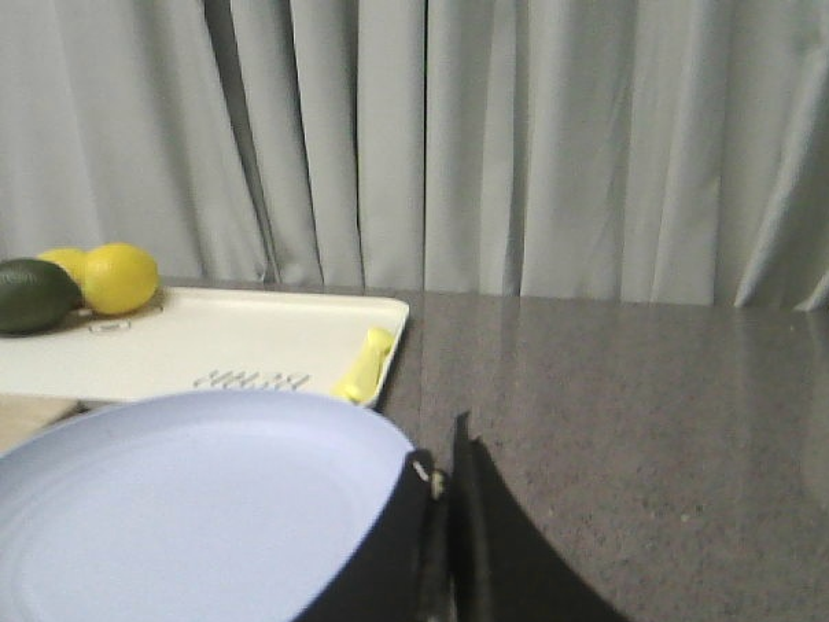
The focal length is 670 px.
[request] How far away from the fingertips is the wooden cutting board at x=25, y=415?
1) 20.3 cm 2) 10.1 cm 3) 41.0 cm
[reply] 3) 41.0 cm
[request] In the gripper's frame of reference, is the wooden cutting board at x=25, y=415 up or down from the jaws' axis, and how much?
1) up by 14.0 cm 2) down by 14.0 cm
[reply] 2) down by 14.0 cm
